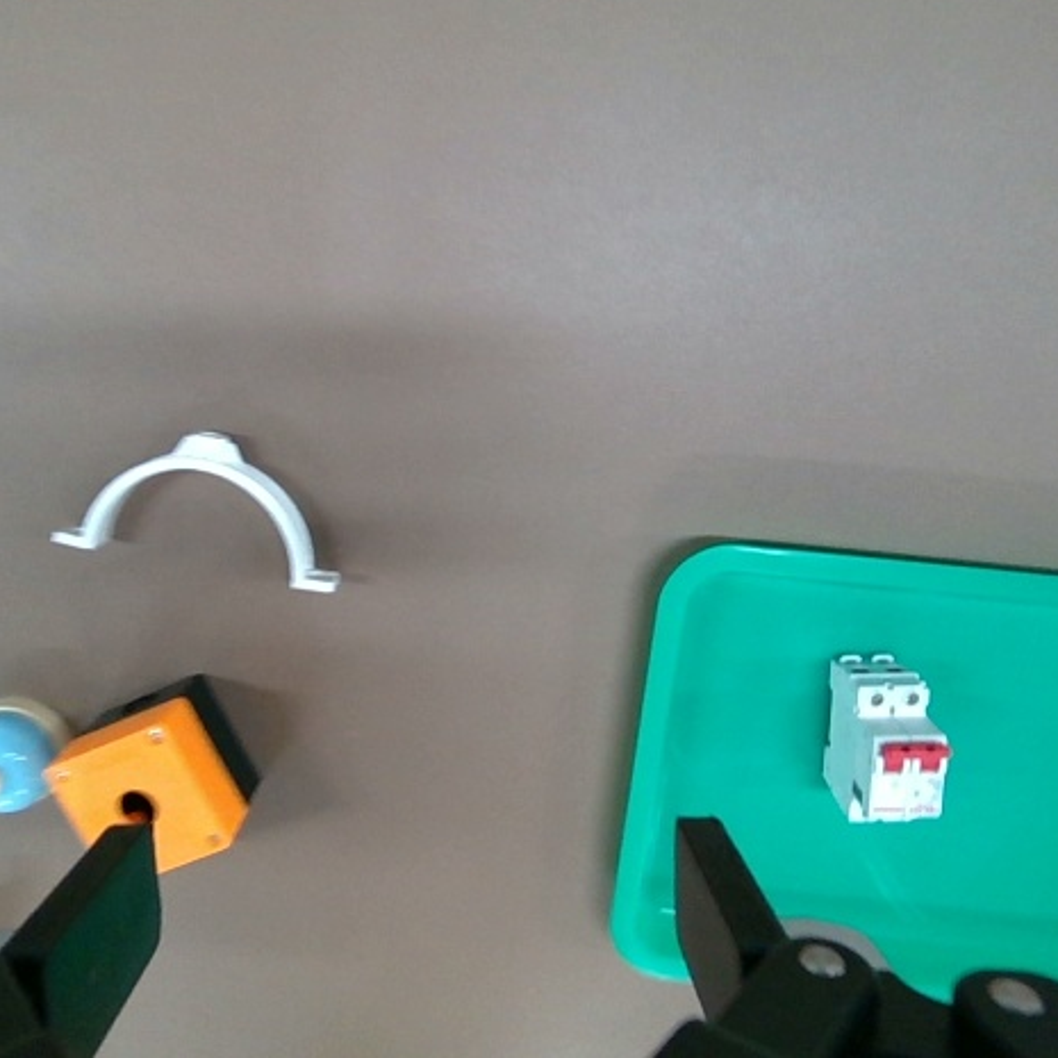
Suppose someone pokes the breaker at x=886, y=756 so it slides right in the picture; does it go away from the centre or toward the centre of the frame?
Away from the centre.

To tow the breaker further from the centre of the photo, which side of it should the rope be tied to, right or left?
Right.

